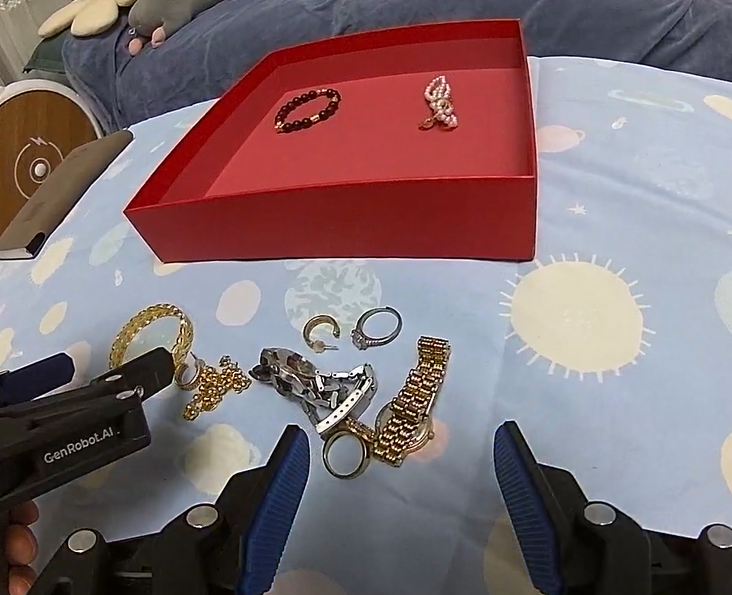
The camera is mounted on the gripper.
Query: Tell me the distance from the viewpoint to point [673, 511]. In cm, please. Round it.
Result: The camera is 11 cm from point [673, 511].
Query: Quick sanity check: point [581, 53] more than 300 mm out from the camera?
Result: Yes
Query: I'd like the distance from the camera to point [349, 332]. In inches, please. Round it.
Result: Close to 8 in.
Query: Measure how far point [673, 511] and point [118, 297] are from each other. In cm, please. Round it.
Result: They're about 34 cm apart.
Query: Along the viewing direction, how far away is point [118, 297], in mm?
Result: About 273 mm from the camera.
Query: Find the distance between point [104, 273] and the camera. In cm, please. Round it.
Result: Roughly 30 cm from the viewpoint.
